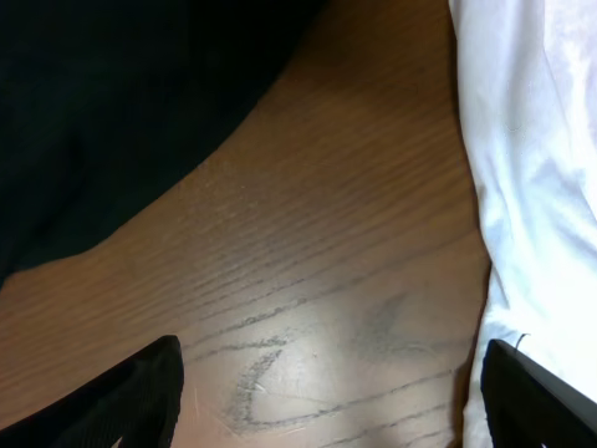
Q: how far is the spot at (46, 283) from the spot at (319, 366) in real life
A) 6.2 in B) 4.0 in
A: A
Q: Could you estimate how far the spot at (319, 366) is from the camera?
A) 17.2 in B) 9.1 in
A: B
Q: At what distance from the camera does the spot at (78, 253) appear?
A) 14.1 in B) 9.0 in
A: B
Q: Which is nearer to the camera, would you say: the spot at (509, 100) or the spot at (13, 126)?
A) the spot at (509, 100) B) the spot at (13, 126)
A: A
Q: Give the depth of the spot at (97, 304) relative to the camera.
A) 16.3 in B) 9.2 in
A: B
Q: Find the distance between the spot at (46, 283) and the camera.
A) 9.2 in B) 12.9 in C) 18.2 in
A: A
